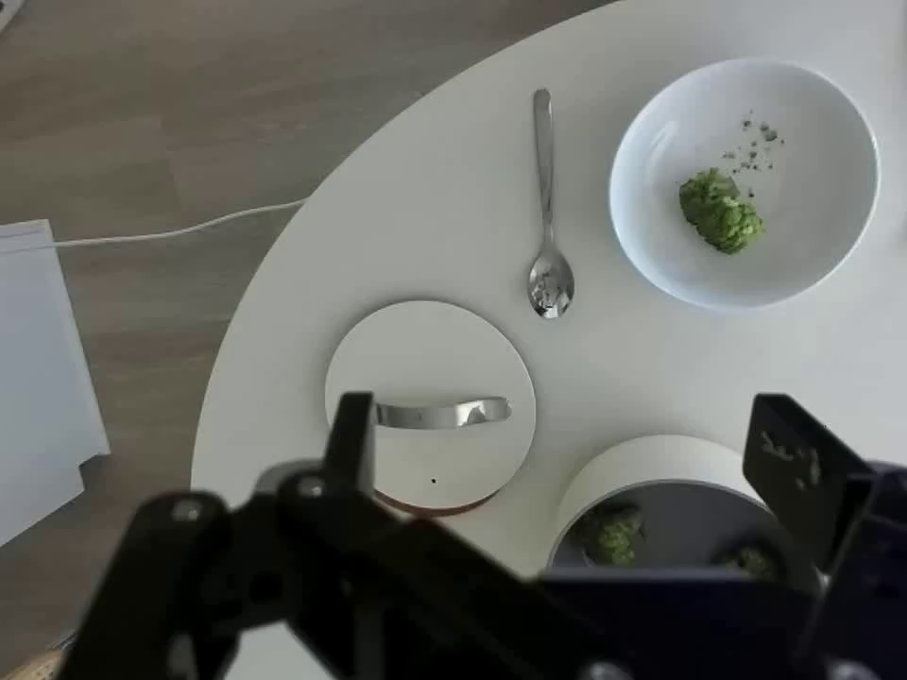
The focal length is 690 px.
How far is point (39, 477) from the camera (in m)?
1.528
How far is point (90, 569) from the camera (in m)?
1.853
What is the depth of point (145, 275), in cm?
158.6
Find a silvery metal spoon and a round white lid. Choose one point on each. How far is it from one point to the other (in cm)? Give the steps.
Silvery metal spoon: pixel (545, 179), depth ≈ 57.7 cm
Round white lid: pixel (423, 349), depth ≈ 63.4 cm
Gap across the image ≈ 17.5 cm
Depth gap = 63.4 - 57.7 = 5.7 cm
Total distance = √(gap across the image² + depth gap²) = √(17.5² + 5.7²) = 18.4 cm
